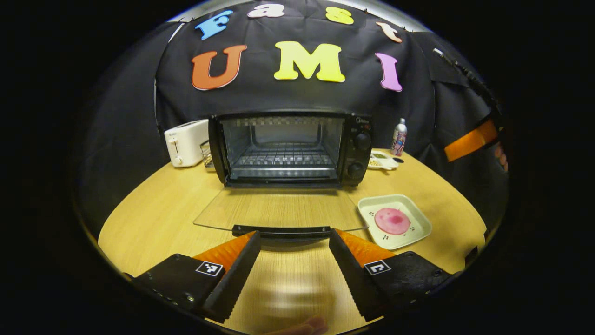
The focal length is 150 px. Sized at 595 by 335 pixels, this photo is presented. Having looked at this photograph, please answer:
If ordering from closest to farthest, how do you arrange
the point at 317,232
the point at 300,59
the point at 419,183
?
the point at 317,232 < the point at 419,183 < the point at 300,59

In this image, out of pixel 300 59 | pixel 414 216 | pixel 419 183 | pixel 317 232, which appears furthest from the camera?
pixel 300 59

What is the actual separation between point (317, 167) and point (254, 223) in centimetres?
18.3

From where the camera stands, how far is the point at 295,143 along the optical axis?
464 mm

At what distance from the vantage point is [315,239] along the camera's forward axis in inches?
7.01

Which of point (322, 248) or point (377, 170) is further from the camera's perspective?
point (377, 170)

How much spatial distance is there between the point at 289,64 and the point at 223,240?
0.746 meters

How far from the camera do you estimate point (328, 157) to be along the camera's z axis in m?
0.363

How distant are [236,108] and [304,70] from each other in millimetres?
363

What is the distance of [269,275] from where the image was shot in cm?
14.5

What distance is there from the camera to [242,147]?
38.2 centimetres

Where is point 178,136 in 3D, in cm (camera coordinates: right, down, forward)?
(-37.4, -12.6, 35.2)

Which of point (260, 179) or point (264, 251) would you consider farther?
point (260, 179)

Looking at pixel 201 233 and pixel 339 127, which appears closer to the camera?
pixel 201 233

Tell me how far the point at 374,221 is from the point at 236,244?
8.93 inches

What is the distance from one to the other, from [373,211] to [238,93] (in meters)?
0.697

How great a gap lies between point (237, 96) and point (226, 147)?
1.438 ft

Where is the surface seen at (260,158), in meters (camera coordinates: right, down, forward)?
(-0.090, -0.036, 0.372)

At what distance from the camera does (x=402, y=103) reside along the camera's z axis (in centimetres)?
56.4

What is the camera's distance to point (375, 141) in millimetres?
681

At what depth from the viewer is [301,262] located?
16.6 cm

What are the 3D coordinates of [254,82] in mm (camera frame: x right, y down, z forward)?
(-183, -445, 535)

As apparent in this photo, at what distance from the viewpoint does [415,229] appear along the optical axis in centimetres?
18.5
